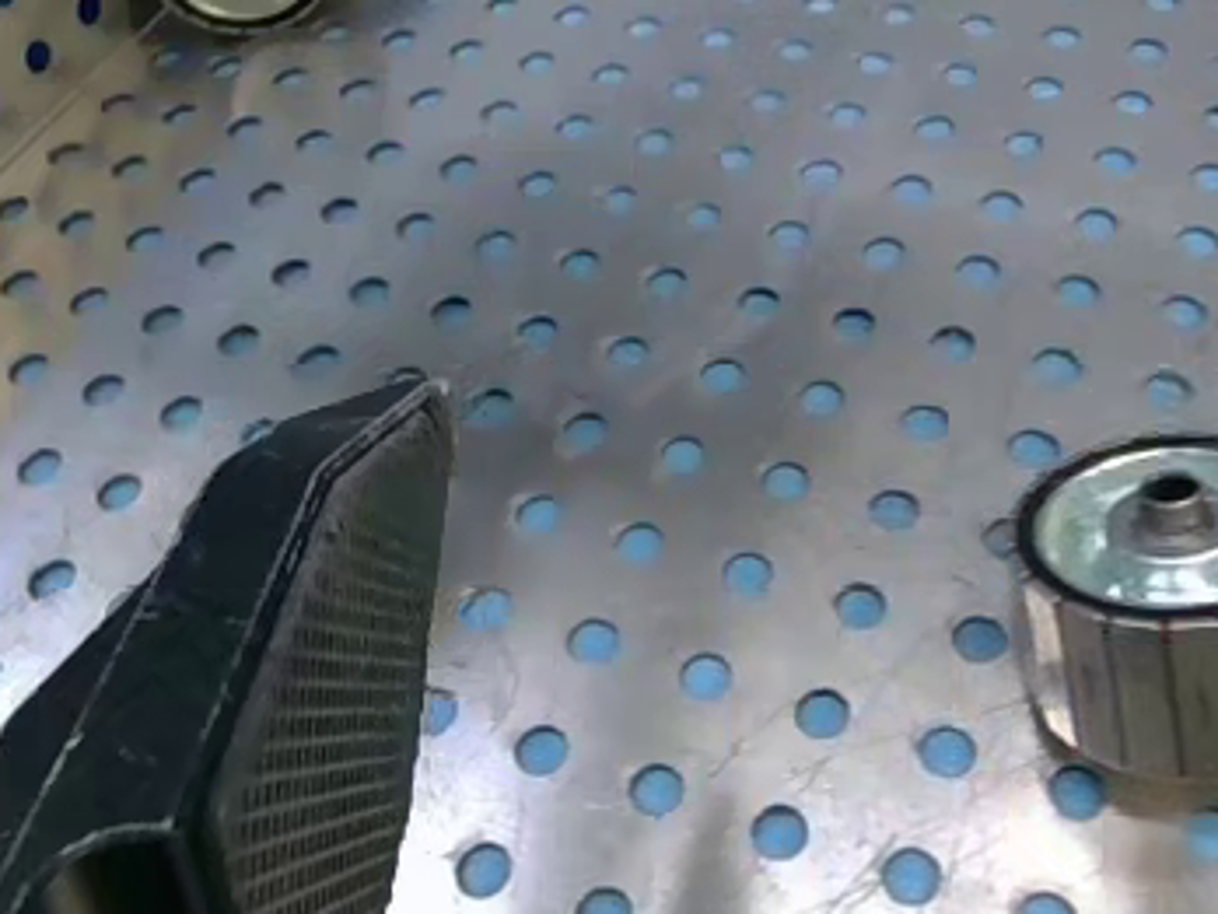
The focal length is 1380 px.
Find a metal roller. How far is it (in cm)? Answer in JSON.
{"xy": [1156, 656], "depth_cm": 13.8}
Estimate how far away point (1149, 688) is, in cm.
14.0
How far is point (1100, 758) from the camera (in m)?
0.15
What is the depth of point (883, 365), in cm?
20.4
